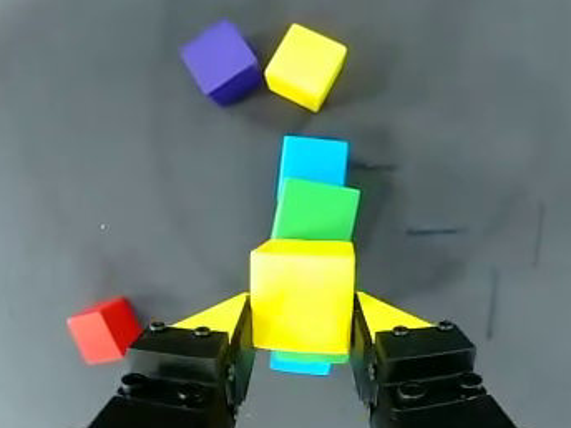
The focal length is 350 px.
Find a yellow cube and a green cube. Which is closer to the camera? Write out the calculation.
Yellow cube: at (301, 73), depth ≈ 16.0 cm
Green cube: at (316, 211), depth ≈ 12.9 cm
Depths: 12.9 < 16.0
Answer: green cube
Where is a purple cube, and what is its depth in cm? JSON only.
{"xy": [224, 67], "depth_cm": 16.1}
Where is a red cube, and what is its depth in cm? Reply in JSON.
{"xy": [102, 330], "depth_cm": 15.2}
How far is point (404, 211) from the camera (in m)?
0.189
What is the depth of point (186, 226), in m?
0.186
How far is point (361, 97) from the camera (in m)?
0.191
